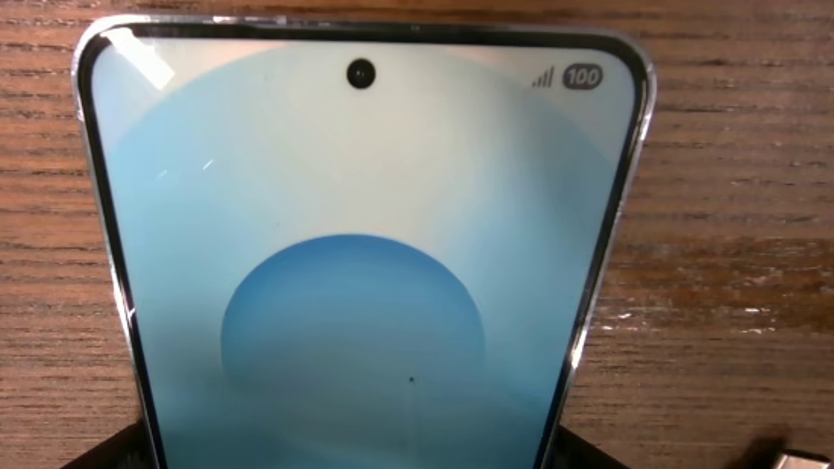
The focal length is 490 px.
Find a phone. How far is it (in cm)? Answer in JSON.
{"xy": [364, 175], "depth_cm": 6.3}
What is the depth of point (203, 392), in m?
0.078
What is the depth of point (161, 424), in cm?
8.2
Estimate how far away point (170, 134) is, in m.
0.062
